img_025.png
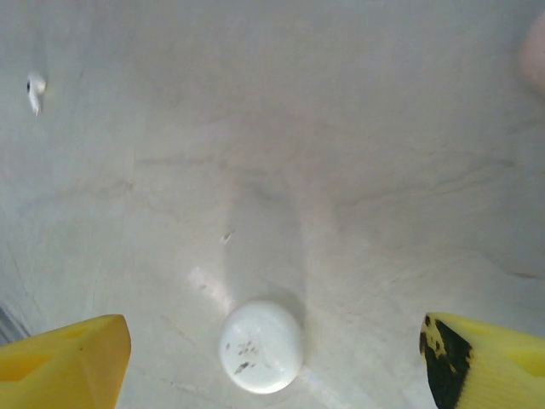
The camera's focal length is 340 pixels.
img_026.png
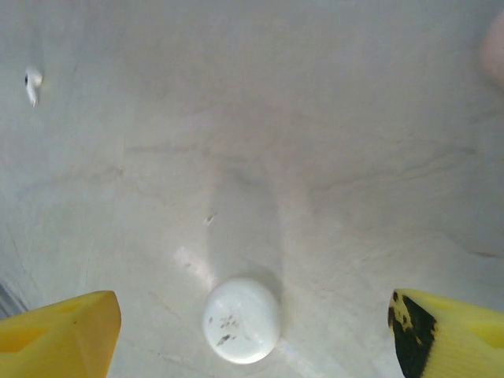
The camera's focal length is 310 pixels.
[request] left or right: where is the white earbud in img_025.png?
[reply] left
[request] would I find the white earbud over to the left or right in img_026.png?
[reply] left
